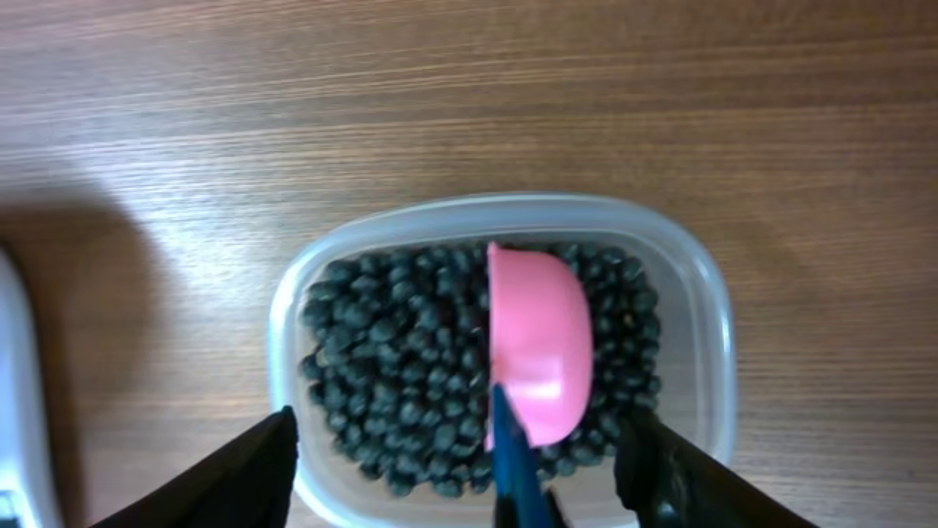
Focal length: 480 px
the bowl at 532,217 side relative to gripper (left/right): Right.
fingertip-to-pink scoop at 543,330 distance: 7.1 cm.
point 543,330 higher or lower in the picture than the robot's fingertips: Higher.
